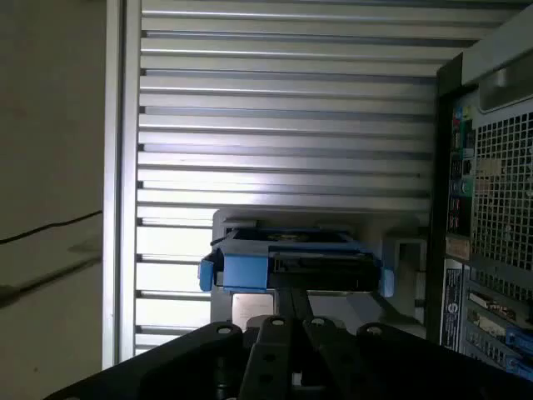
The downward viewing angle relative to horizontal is 88 degrees.
